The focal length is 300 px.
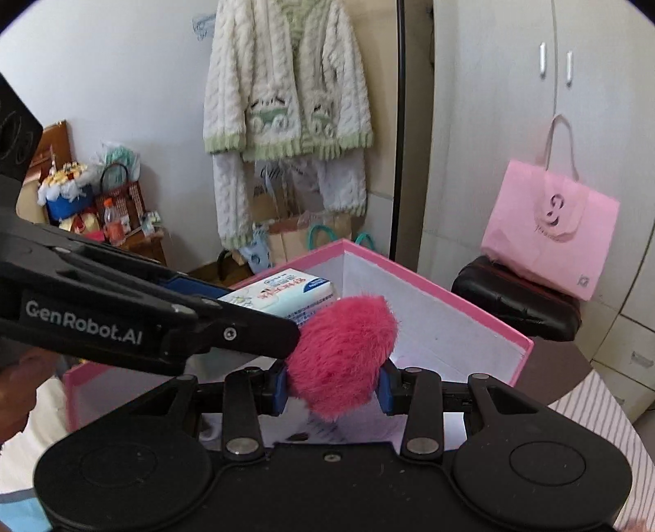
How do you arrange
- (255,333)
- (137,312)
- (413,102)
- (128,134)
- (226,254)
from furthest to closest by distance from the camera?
(226,254)
(128,134)
(413,102)
(255,333)
(137,312)

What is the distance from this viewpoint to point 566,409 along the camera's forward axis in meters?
0.25

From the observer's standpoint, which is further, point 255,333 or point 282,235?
point 282,235

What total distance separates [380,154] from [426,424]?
112.8 cm

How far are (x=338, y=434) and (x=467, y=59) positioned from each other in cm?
89.1

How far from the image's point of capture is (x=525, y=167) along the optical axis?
59.7cm

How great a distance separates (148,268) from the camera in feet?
0.48

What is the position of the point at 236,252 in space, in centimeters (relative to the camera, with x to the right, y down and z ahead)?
(-48.0, -18.1, 148.9)

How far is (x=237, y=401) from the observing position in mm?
76

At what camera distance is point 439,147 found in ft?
2.56

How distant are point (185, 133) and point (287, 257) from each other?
79.5 cm

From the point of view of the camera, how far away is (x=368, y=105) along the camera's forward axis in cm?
88.4

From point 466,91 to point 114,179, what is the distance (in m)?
1.29

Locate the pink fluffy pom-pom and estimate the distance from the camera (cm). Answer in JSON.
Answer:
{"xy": [341, 356], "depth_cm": 11.1}

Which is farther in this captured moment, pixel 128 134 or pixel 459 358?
pixel 128 134

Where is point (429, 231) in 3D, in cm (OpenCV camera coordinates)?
(31.7, -18.2, 93.6)

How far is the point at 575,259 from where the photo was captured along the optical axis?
525 mm

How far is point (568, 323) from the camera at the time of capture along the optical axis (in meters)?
0.55
